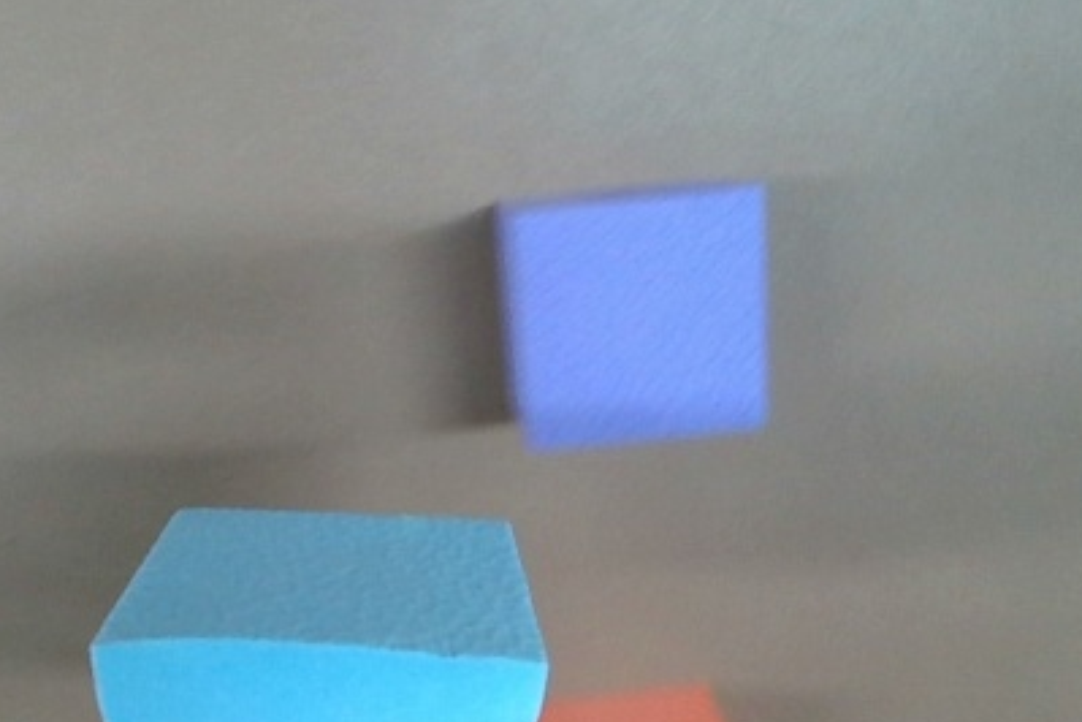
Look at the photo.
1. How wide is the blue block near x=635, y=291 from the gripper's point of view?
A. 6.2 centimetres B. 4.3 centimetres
A
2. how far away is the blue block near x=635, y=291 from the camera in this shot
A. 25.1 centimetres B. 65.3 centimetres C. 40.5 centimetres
A
